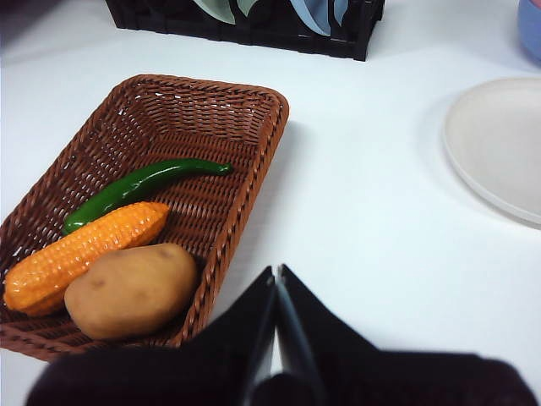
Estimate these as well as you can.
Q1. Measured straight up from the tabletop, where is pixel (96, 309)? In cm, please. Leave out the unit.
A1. 7.1

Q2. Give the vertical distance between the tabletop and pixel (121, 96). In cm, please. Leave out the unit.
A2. 6.4

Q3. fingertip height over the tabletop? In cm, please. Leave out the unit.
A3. 19.3

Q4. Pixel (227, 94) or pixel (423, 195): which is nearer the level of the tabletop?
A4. pixel (423, 195)

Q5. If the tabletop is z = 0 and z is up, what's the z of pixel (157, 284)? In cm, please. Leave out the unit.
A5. 6.6

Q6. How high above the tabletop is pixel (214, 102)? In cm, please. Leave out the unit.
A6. 5.0

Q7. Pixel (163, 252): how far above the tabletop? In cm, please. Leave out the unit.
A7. 6.1

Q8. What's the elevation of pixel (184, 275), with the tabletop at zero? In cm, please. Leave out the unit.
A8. 5.4

